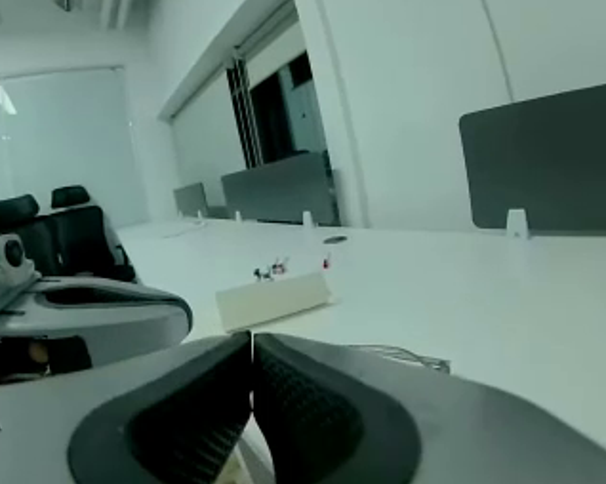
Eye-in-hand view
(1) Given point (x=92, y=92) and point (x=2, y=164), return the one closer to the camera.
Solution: point (x=2, y=164)
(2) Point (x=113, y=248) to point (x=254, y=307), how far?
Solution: 249 cm
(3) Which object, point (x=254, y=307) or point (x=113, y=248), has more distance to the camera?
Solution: point (x=113, y=248)
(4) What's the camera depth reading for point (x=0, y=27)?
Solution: 132 cm
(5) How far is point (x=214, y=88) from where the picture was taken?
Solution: 180 cm
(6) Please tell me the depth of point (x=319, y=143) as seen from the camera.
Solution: 139 cm
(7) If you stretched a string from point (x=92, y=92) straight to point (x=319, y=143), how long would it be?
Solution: 239 cm
